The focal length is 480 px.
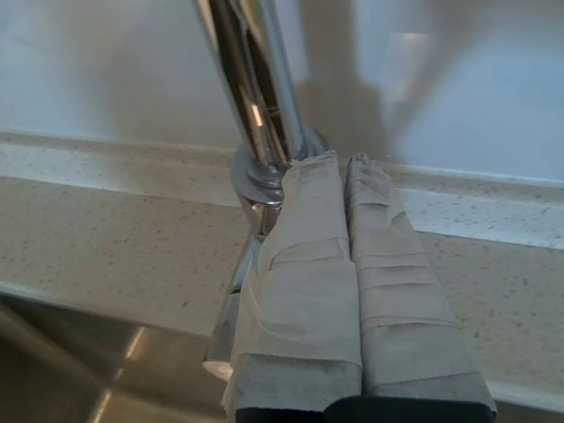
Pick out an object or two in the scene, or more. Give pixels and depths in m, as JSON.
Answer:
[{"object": "faucet", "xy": [243, 55], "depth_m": 0.161}]

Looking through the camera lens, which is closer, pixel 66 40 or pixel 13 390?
pixel 66 40

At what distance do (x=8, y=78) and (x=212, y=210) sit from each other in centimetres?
16.1

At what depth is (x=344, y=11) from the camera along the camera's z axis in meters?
0.211

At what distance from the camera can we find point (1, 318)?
361 millimetres

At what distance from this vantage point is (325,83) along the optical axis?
0.803ft

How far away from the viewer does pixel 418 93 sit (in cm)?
23.4

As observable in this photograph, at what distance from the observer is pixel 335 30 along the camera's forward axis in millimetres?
220

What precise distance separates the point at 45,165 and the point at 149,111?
4.77 inches

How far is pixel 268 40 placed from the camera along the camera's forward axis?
16.0 centimetres

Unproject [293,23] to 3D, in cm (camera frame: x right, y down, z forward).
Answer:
(0.6, -9.0, 22.3)

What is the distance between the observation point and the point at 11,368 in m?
0.388

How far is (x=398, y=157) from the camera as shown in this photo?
272 millimetres

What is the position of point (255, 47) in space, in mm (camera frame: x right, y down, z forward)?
(-9, -56, 159)

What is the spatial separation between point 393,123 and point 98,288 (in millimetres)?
216

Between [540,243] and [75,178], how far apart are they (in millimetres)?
328
